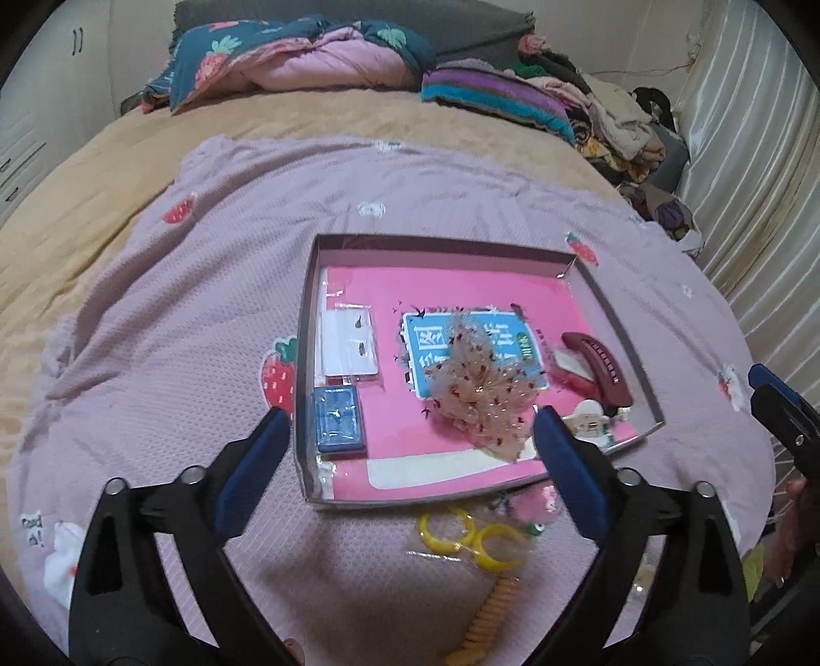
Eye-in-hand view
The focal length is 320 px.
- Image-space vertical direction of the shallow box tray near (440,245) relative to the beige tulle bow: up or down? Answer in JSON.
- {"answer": "up"}
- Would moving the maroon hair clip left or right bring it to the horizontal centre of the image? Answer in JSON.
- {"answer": "left"}
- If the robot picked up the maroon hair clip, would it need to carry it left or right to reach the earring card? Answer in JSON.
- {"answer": "left"}
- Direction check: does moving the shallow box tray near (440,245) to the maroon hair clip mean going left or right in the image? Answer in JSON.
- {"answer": "right"}
